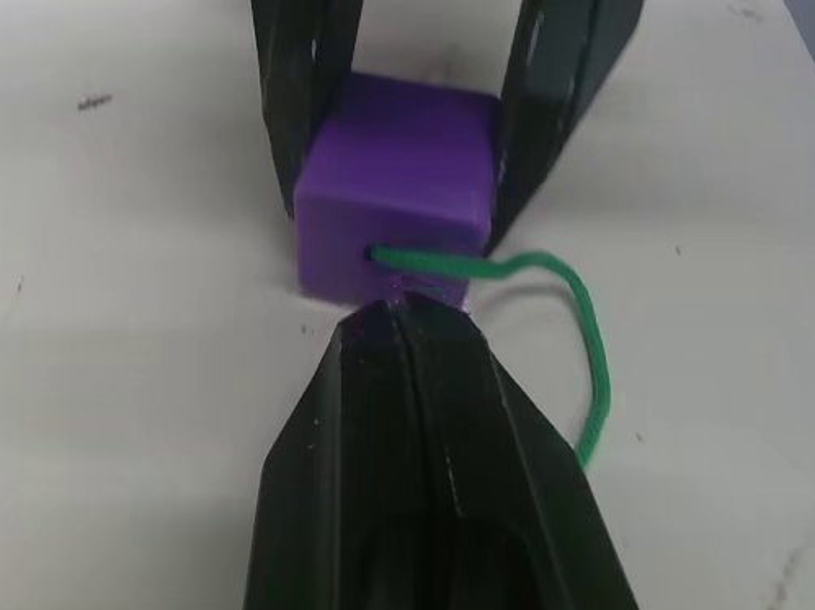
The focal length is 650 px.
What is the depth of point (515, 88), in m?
0.100
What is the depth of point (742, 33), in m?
0.159
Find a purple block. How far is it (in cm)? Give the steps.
Location: (397, 172)
Edges: (299, 181), (490, 208)
Size in pixels = sqrt((490 - 299)^2 + (208 - 181)^2) = 193 px
Physical size ≈ 2.9 cm
Depth = focal length * physical size / size in pixels = 650 * 2.9 / 193 = 9.8 cm
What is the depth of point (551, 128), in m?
0.100
